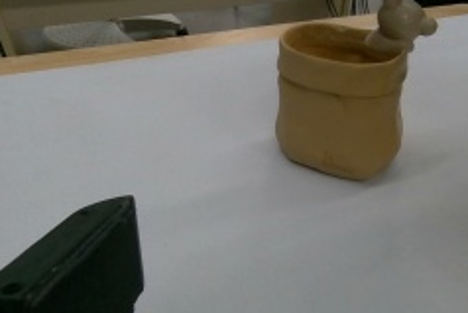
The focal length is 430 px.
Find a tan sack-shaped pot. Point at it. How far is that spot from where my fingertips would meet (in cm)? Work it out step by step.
Where the fingertips would meet: pixel (324, 211), depth ≈ 11.2 cm
Tan sack-shaped pot: pixel (341, 99), depth ≈ 23.9 cm
Ahead = object depth - fingertip depth = 23.9 - 11.2 = 12.7 cm
Right of the fingertips ≈ 2.2 cm
Down from the fingertips ≈ -5.5 cm
Distance = √(ahead² + right² + down²) = √(12.7² + 2.2² + (-5.5)²) = 14.0 cm
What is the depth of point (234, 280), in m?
0.208
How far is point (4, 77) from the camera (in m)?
0.361
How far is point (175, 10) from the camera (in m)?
1.407
